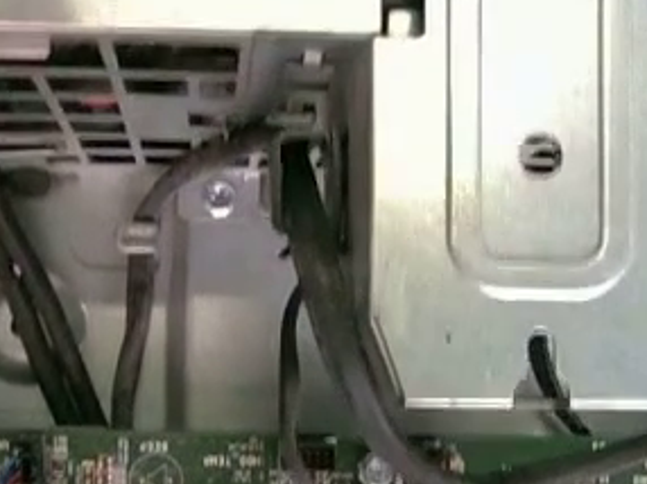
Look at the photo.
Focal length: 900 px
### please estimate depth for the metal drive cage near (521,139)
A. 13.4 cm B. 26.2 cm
A

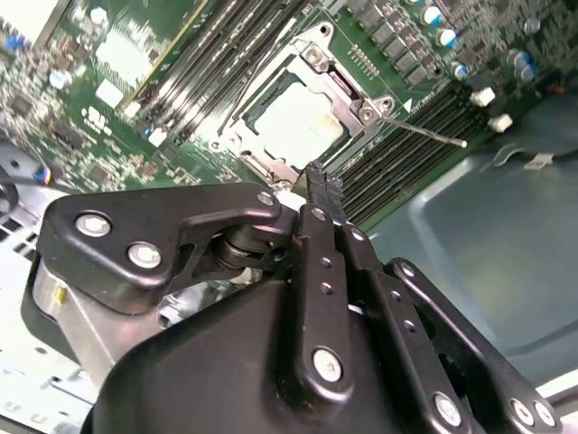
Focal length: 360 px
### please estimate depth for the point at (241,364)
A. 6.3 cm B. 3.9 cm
A

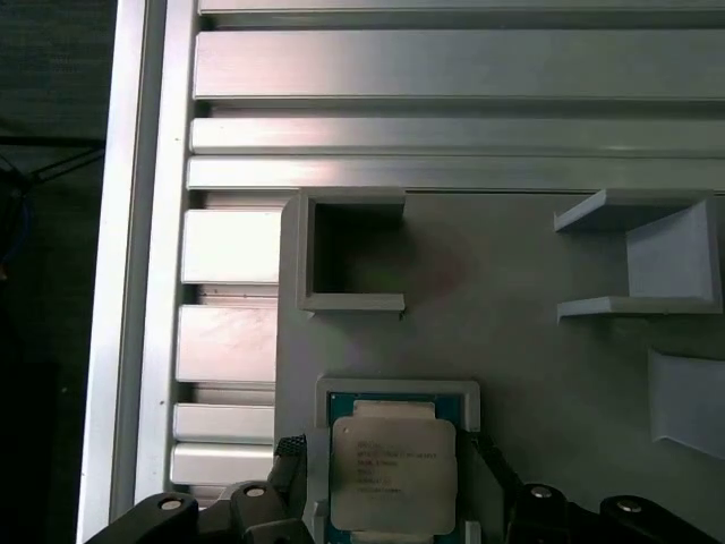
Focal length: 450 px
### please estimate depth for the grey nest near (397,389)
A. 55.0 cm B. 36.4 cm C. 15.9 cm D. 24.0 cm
C

